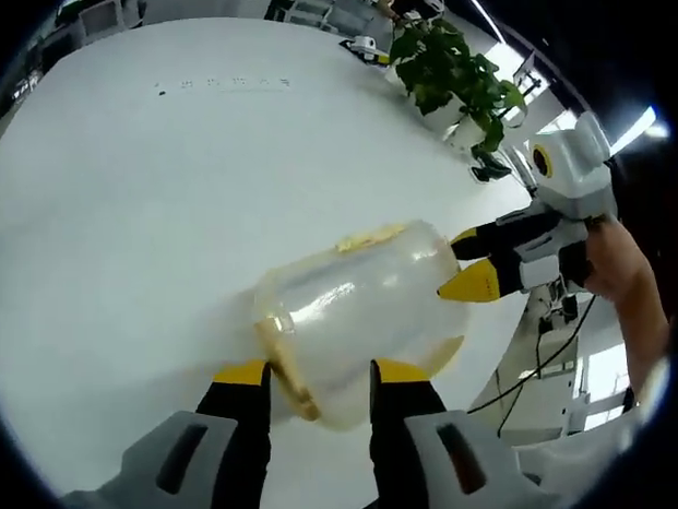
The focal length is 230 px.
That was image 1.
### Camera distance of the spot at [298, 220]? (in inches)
8.8 inches

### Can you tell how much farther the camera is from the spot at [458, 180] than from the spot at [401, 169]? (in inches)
3.9 inches

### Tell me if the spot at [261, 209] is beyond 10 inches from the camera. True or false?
false

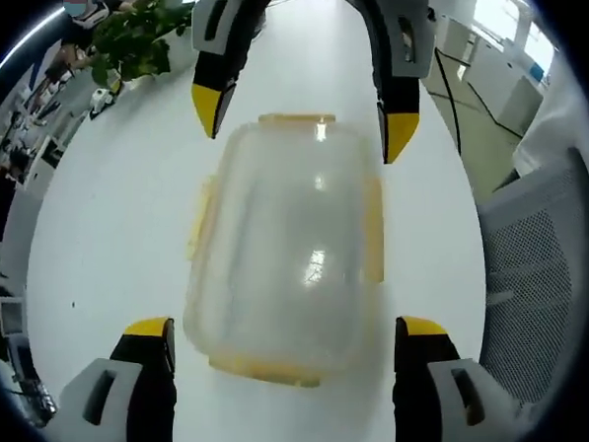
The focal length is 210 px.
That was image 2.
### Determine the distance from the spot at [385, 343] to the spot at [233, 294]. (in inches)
5.6 inches

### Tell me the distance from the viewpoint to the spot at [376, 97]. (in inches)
10.0 inches

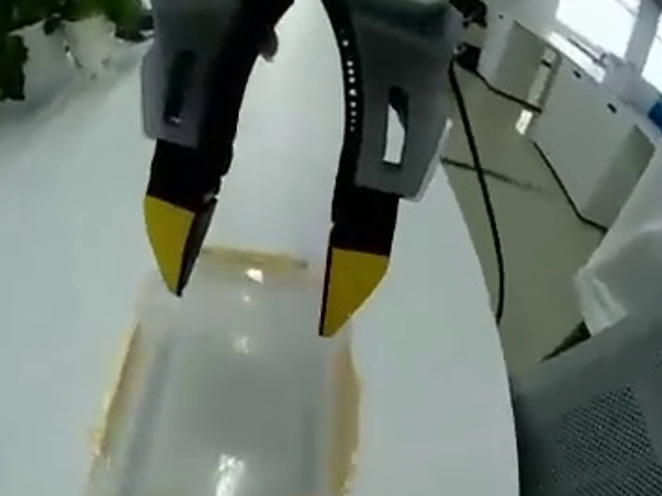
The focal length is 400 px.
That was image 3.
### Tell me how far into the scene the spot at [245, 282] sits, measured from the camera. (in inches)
11.3 inches

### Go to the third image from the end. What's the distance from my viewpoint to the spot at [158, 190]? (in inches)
6.5 inches

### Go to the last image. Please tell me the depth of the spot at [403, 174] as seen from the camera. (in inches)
5.0 inches

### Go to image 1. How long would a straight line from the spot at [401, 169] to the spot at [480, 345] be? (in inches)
12.1 inches

